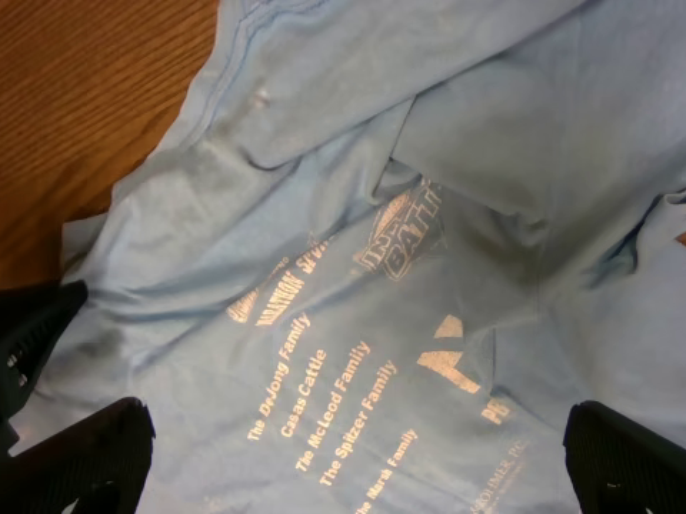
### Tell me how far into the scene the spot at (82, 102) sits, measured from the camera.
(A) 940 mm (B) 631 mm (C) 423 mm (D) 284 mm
D

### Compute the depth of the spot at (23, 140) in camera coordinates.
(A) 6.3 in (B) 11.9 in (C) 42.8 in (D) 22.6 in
B

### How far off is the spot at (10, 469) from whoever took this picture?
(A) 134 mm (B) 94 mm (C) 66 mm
C

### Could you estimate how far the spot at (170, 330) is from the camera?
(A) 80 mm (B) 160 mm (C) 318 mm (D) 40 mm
C

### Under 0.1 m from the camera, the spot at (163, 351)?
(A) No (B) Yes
A

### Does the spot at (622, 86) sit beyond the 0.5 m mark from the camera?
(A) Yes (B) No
B

